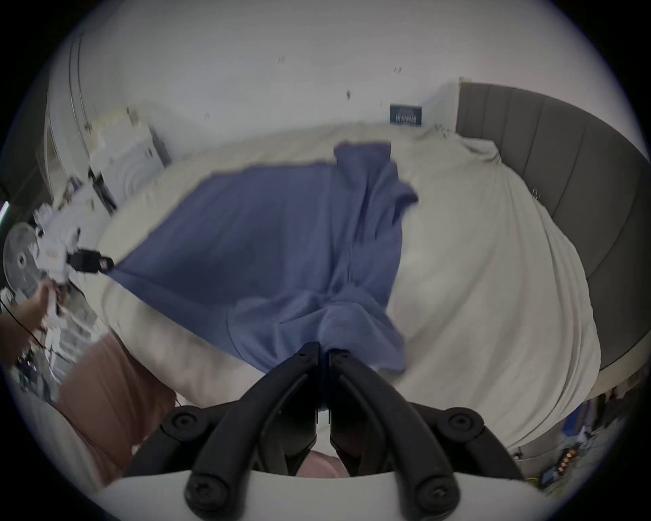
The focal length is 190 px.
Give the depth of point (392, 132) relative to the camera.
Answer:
Around 24.6 in.
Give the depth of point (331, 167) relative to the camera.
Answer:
Around 15.5 in.
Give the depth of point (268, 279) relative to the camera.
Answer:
Around 9.0 in.
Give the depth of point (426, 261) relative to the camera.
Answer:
Around 9.1 in.
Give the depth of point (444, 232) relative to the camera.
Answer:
Around 10.1 in.
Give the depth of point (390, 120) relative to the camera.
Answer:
Around 33.2 in.
